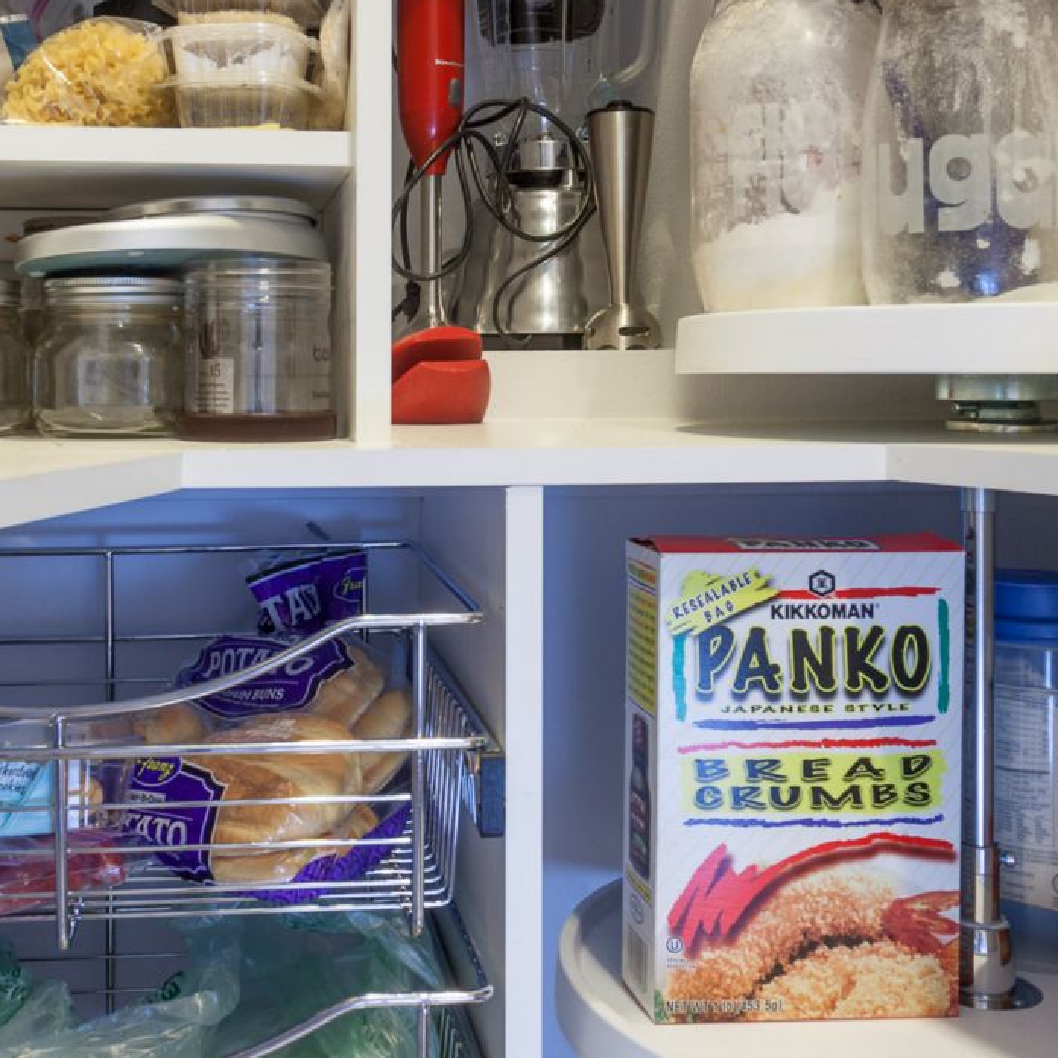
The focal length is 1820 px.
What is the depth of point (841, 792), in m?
0.785
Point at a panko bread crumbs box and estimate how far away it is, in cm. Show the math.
Pixel: (792, 780)
Opposite edges: (792, 1017), (798, 543)
Apparent size = sqrt((798 - 792)^2 + (1017 - 543)^2) = 474 px
Actual size ≈ 20.4 cm
Distance = focal length * actual size / apparent size = 1820 * 20.4 / 474 = 78.3 cm
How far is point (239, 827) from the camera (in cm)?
85.5
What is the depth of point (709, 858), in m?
0.782
